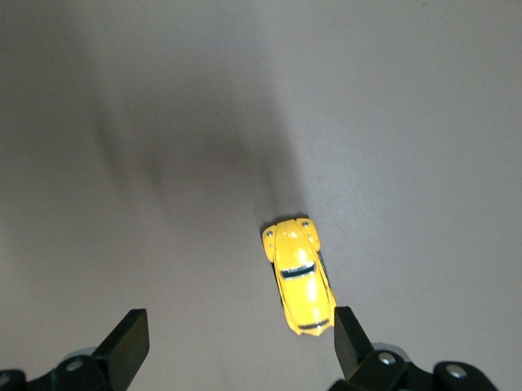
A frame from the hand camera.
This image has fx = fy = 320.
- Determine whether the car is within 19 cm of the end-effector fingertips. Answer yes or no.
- yes
